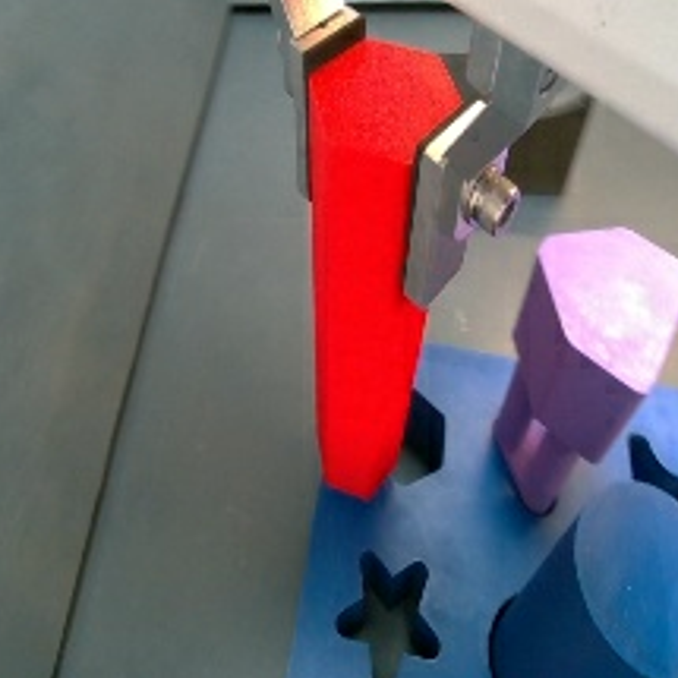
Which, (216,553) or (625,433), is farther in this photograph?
(216,553)

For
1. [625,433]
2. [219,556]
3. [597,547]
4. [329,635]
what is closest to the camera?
[597,547]

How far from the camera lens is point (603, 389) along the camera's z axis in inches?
6.50

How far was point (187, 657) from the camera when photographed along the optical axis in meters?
0.267

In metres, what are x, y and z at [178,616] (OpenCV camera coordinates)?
(-0.089, 0.116, 0.276)

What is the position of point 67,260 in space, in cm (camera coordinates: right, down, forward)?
(-18.1, -4.0, 32.7)

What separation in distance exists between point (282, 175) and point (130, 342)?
17.0 centimetres

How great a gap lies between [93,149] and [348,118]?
12.28 inches

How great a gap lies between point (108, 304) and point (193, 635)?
6.95 inches

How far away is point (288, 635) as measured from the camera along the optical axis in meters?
0.270

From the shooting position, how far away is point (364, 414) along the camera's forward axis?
0.193 metres

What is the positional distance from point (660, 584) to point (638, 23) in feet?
0.391

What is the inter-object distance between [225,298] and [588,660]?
0.298m

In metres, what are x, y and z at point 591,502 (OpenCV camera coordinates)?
(0.073, 0.036, 0.143)

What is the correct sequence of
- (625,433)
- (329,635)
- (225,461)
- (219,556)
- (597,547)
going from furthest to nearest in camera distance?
(225,461) → (219,556) → (625,433) → (329,635) → (597,547)

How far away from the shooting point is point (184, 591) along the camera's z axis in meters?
0.282

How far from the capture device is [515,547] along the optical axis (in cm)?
23.7

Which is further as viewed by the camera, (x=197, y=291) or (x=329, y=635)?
(x=197, y=291)

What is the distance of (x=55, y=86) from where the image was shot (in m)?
0.353

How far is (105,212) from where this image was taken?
35.9cm

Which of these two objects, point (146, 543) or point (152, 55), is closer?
point (146, 543)

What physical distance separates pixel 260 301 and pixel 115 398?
0.112m

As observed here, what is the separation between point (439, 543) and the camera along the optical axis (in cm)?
23.9
